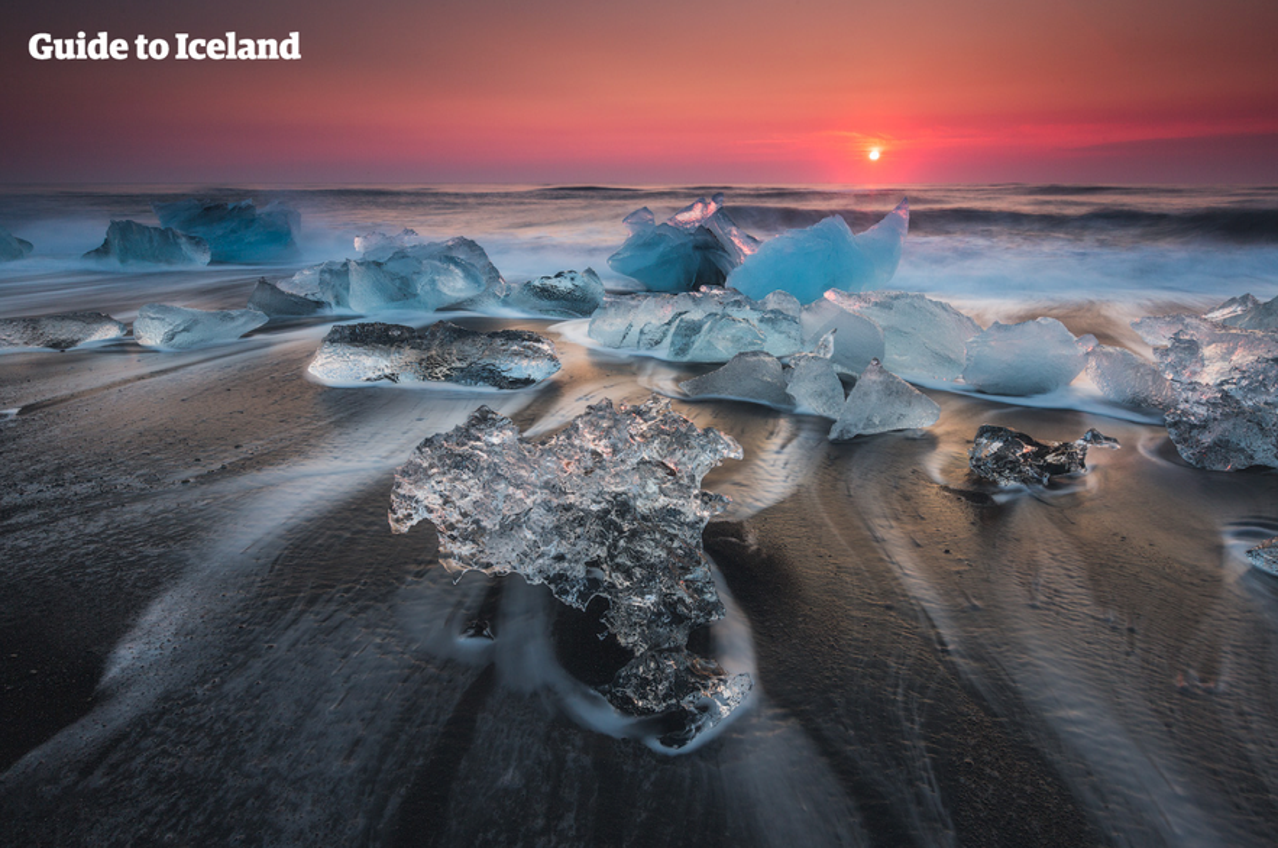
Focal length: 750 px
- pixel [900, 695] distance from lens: 43.7 in
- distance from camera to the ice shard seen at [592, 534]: 50.0 in
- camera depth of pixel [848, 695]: 43.7 in
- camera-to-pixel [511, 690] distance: 43.6 in
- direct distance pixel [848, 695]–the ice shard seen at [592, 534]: 18.6 in
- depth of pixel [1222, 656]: 47.5 in
